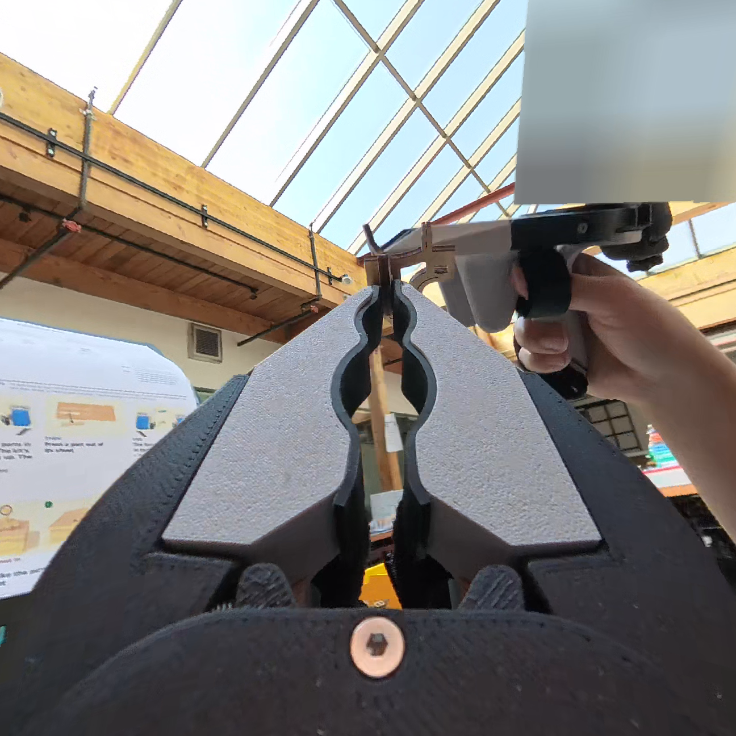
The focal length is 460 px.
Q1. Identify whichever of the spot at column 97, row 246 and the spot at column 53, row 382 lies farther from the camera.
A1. the spot at column 97, row 246

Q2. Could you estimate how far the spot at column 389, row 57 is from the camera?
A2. 446 cm

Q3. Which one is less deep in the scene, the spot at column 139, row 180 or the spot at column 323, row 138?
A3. the spot at column 139, row 180

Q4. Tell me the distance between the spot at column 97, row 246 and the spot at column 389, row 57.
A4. 339 cm

